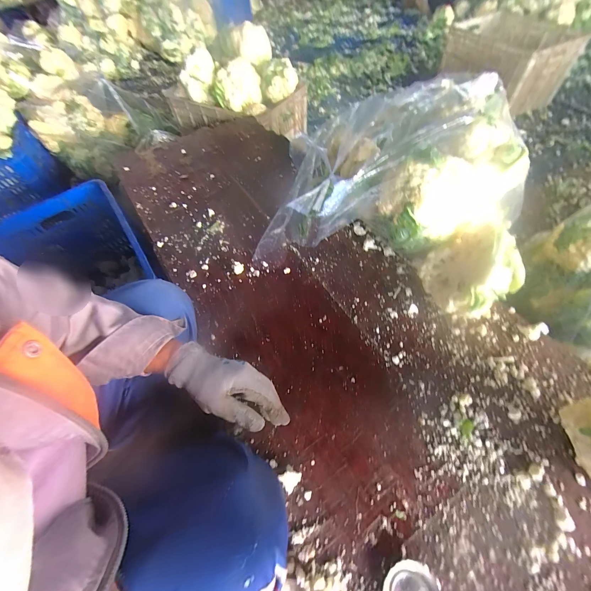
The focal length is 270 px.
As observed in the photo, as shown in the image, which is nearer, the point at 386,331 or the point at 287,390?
the point at 287,390

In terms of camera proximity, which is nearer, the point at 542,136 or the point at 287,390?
the point at 287,390

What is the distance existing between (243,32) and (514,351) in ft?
4.661

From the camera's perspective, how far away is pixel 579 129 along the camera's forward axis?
120.0cm

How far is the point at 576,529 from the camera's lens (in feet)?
1.077

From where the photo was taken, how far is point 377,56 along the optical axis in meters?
1.605

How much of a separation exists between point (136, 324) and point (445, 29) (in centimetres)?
248.7

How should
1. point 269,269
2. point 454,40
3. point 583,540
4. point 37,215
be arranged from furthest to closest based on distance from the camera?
point 454,40 > point 37,215 > point 269,269 > point 583,540

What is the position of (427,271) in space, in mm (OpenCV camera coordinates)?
(248, -45, 499)

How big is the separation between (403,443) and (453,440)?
0.072 meters

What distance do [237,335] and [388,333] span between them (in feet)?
0.937

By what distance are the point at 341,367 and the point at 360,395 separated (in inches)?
2.12

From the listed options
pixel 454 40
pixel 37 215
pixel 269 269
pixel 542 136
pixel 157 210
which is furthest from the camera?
pixel 454 40

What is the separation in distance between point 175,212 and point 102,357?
1.627ft

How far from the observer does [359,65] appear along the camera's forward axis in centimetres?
162.7

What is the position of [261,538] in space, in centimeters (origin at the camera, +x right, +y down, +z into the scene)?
(-3.5, 24.6, 26.8)

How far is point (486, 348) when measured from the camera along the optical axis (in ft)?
1.494

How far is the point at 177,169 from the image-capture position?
2.648 ft

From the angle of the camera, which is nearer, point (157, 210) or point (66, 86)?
point (157, 210)

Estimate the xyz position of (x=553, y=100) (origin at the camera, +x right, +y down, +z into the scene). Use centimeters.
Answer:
(126.1, -95.3, 129.7)

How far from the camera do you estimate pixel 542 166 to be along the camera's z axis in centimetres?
111.0

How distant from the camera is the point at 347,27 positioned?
1.914 meters

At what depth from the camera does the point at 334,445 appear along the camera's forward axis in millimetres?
400
